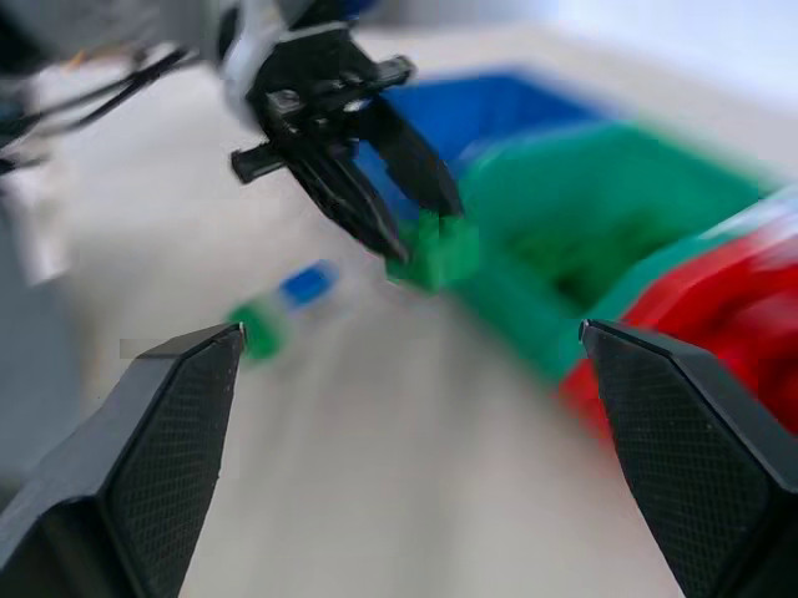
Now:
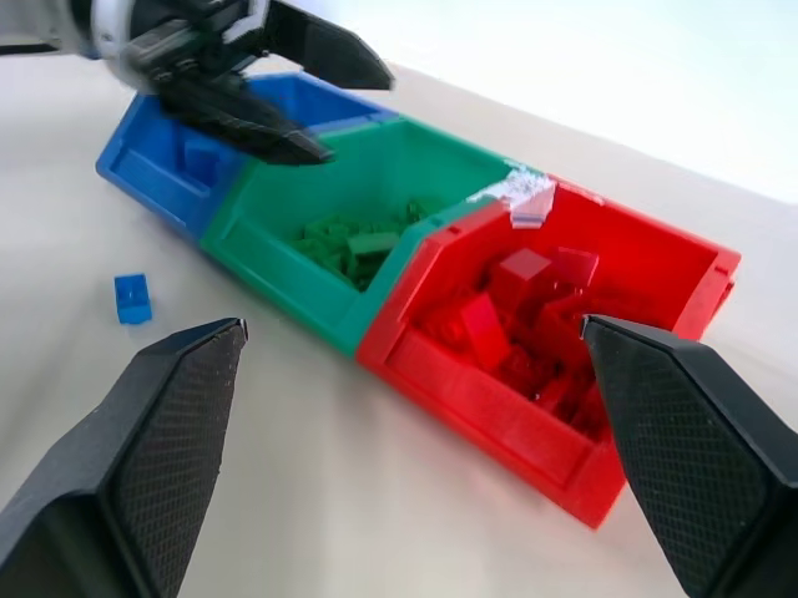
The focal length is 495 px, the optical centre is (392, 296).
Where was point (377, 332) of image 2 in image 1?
[587, 368]
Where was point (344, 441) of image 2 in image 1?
[536, 472]
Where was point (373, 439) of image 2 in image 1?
[566, 477]
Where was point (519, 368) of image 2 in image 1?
hidden
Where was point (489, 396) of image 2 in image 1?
hidden
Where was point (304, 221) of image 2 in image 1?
[514, 231]
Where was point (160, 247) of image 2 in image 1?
hidden
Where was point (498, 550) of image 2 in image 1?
out of view
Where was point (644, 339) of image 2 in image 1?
on the gripper
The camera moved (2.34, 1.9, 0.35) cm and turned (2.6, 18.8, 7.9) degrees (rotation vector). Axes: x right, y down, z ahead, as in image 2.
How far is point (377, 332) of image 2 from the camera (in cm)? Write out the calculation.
In image 1: (587, 368)
Lens distortion: small
Corrected for the turn = (587, 368) rotated by (-2.6, -18.8, -7.9) degrees = (425, 370)
Shift in x = 425 - 377 = 48 px
Pixels from centre = 425 - 392 = 33 px
Depth = (focal length * move right - pixels from centre * move ahead) / shift = (495 * 2.34 - 33 * 0.35) / 48 = (1158.3 - 11.55) / 48 = 1146.75 / 48 = 23.9 cm
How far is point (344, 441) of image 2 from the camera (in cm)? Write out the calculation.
In image 1: (536, 472)
Lens distortion: small
Corrected for the turn = (536, 472) rotated by (-2.6, -18.8, -7.9) degrees = (395, 479)
Shift in x = 395 - 344 = 51 px
Pixels from centre = 395 - 392 = 3 px
Depth = (focal length * move right - pixels from centre * move ahead) / shift = (495 * 2.34 - 3 * 0.35) / 51 = (1158.3 - 1.05) / 51 = 1157.25 / 51 = 22.7 cm
